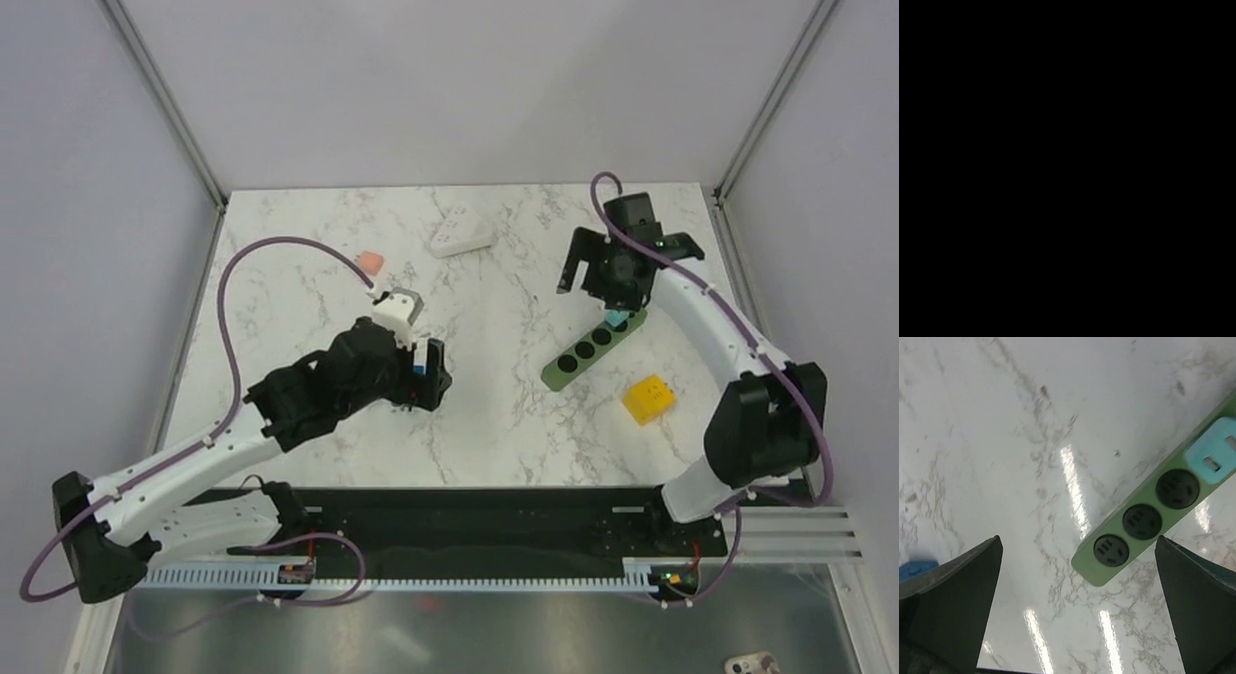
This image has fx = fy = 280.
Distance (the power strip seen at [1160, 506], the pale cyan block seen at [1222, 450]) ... 0.083 meters
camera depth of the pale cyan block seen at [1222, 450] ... 0.175 meters
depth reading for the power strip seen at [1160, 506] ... 0.247 meters
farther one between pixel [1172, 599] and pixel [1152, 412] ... Pixel [1152, 412]
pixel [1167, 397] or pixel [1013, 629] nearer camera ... Pixel [1167, 397]
